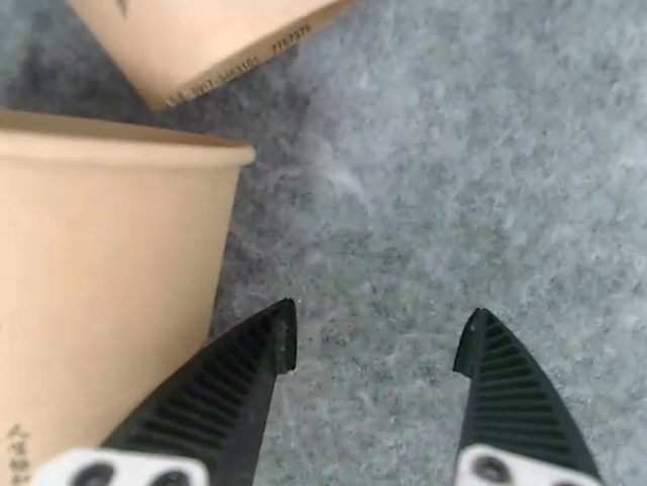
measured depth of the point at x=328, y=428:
14.4 centimeters
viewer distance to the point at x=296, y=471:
14.4 centimeters
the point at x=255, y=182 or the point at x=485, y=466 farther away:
the point at x=255, y=182
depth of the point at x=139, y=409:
8.5 centimeters
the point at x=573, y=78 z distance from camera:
14.0 centimeters
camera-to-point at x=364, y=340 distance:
14.1 centimeters
